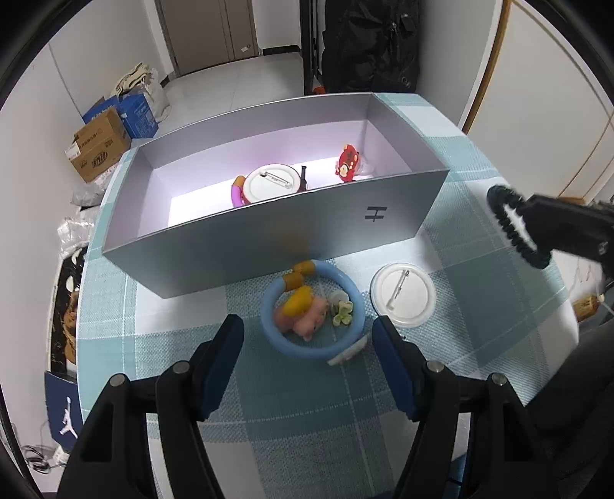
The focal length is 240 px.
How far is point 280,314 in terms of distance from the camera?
0.365ft

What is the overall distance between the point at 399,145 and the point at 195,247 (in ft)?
0.448

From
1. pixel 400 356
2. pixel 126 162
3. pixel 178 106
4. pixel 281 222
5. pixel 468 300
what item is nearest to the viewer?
pixel 400 356

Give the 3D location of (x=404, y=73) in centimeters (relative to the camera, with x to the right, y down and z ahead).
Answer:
(18.5, -35.4, 31.2)

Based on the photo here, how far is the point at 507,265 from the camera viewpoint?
0.138 metres

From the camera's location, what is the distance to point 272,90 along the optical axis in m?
1.133

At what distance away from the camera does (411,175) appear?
0.096 m

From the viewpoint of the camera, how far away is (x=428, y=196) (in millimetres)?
114

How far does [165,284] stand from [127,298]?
0.053 m

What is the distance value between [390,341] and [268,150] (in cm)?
15.7

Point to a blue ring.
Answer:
[267,317]

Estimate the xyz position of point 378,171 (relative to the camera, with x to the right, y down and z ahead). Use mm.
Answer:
(57, -72, 173)

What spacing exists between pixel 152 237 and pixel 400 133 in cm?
15.2

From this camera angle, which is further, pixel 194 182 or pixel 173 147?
pixel 194 182

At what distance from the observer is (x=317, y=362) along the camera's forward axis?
0.390ft

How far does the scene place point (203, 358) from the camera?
7.8cm

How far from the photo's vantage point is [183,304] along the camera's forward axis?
136mm

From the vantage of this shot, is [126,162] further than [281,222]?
Yes

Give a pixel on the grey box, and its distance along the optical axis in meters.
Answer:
(269, 246), 0.117 meters
